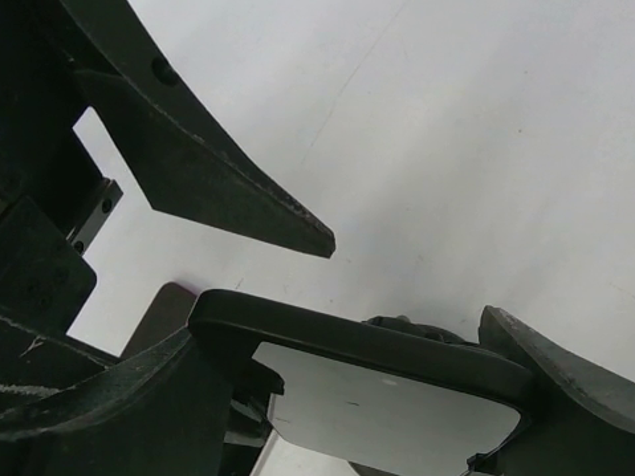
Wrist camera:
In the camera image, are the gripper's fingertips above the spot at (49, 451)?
yes
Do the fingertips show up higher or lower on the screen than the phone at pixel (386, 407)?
higher
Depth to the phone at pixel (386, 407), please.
approximately 11.8 centimeters
